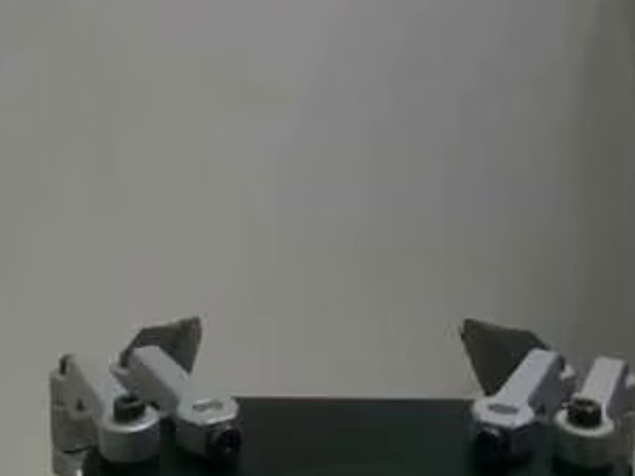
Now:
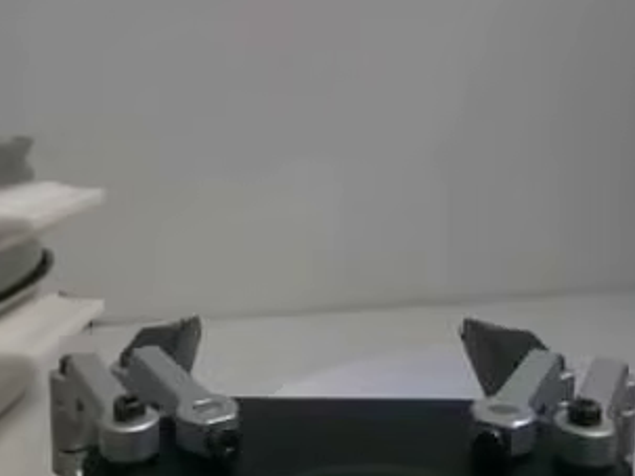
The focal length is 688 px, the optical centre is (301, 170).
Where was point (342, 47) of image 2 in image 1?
[133, 194]
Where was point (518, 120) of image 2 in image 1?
[327, 239]
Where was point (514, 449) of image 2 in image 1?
on the gripper
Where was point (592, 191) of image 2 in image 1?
[414, 298]
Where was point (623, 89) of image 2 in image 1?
[421, 190]
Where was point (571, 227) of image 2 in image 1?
[402, 338]
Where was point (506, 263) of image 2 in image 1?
[345, 390]
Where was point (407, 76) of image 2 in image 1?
[206, 213]
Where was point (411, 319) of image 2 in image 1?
out of view
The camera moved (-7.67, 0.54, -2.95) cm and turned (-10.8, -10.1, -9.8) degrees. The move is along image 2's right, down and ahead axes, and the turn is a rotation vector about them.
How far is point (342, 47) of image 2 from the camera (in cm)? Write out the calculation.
Same point in image 1: (133, 194)
Lens distortion: small
With the camera's turn undone = (133, 194) rotated by (10.8, 10.1, 9.8) degrees = (265, 46)
Disparity in x = 265 - 342 = -77 px
Pixels from centre = 265 - 301 = -36 px
Depth = (focal length * move right - pixels from centre * move ahead) / disparity = (688 * (-7.67) - (-36) * (-2.95)) / (-77) = (-5276.96 - 106.2) / (-77) = -5383.16 / (-77) = 69.9 cm
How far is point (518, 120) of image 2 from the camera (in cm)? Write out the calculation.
Same point in image 1: (327, 239)
Lens distortion: small
With the camera's turn undone = (327, 239) rotated by (10.8, 10.1, 9.8) degrees = (449, 123)
Disparity in x = 449 - 518 = -69 px
Pixels from centre = 449 - 301 = 148 px
Depth = (focal length * move right - pixels from centre * move ahead) / disparity = (688 * (-7.67) - 148 * (-2.95)) / (-69) = (-5276.96 - (-436.6)) / (-69) = -4840.36 / (-69) = 70.2 cm
